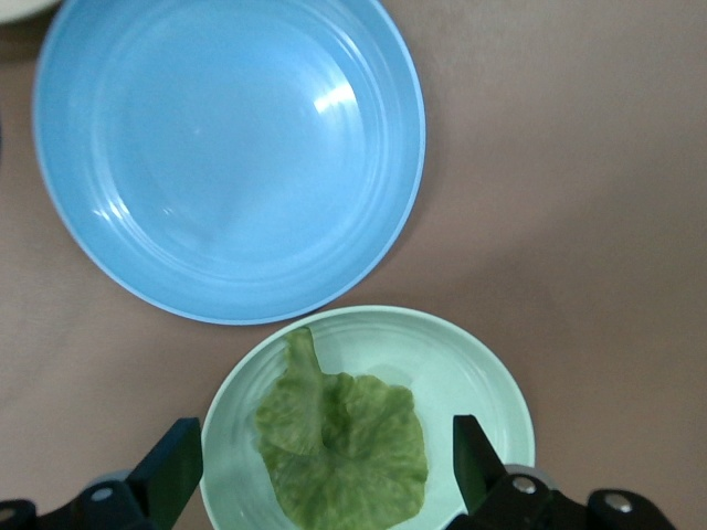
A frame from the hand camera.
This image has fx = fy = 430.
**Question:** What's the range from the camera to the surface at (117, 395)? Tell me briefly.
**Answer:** Roughly 10.3 inches from the viewpoint.

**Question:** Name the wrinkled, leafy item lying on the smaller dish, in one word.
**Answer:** Lettuce

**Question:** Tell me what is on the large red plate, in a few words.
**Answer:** The large plate is blue, and empty.

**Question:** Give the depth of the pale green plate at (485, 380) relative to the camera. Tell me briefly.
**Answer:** Its depth is about 10.1 inches.

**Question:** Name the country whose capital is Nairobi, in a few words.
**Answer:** Kenya

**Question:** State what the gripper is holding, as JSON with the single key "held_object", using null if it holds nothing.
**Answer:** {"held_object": null}

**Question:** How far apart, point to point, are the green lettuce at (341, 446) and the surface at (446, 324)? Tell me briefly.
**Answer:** My estimate is 4.0 inches.

